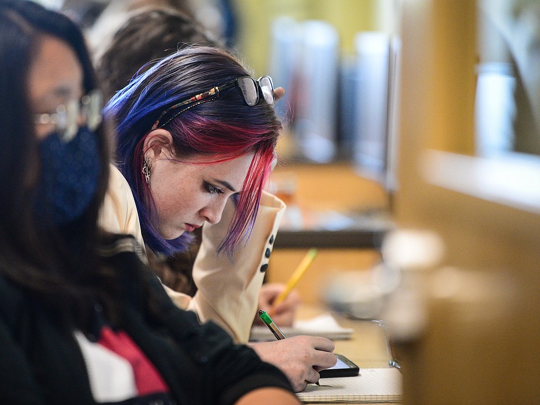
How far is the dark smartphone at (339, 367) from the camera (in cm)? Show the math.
Edge pixels: (318, 372), (359, 370)
Physical size across the view ≈ 6.0 cm
Apparent size = sqrt((359 - 318)^2 + (372 - 370)^2) = 41 px
Focal length ≈ 2750 px
Depth = focal length * physical size / apparent size = 2750 * 6.0 / 41 = 402.4 cm
